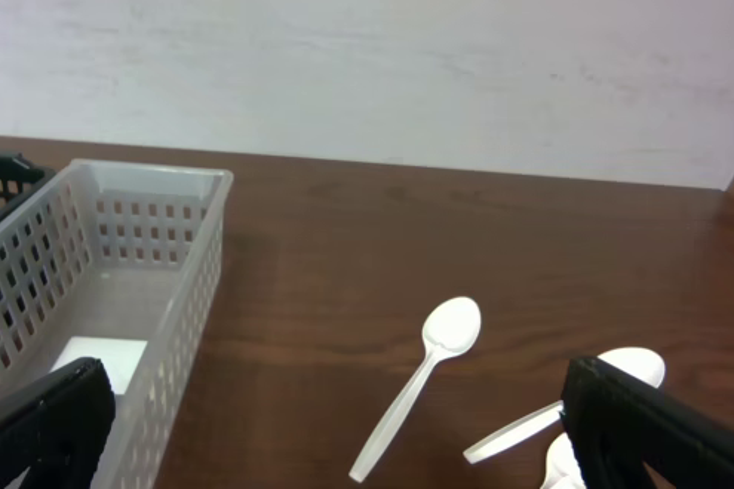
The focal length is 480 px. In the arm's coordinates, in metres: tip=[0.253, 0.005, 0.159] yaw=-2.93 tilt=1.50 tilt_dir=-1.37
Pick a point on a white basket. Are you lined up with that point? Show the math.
White basket: pixel (97, 265)
Going straight down, the gripper lands: below the picture
Gap right in the picture ≈ -0.181 m
Gap up in the picture ≈ 0.258 m
Picture right, in the arm's axes = (cos(yaw), sin(yaw)) = (cos(-2.93), sin(-2.93)) = (-0.978, -0.210)
Picture up, in the arm's axes = (-sin(yaw), cos(yaw)) = (0.210, -0.978)
Move = gap right * picture right + gap up * picture up = -0.181 * (-0.978, -0.210) + 0.258 * (0.210, -0.978) = (0.231, -0.214) m
Goal = tip + move = (0.253, 0.005) + (0.231, -0.214) = (0.484, -0.209) m
Length of the move = sqrt(0.231^2 + (-0.214)^2) = 0.315 m
Lined up (within 0.02 m)? 0.315 >= 0.02, so no
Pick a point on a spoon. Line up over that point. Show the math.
Spoon: pixel (453, 325)
Going straight down, the gripper lands: below the picture
Gap right in the picture ≈ 0.101 m
Gap up in the picture ≈ 0.209 m
Picture right, in the arm's axes = (cos(yaw), sin(yaw)) = (cos(-2.93), sin(-2.93)) = (-0.978, -0.210)
Picture up, in the arm's axes = (-sin(yaw), cos(yaw)) = (0.210, -0.978)
Move = gap right * picture right + gap up * picture up = 0.101 * (-0.978, -0.210) + 0.209 * (0.210, -0.978) = (-0.055, -0.226) m
Goal = tip + move = (0.253, 0.005) + (-0.055, -0.226) = (0.198, -0.221) m
Length of the move = sqrt((-0.055)^2 + (-0.226)^2) = 0.233 m
Lined up to begin with (within 0.02 m)? 0.233 >= 0.02, so no
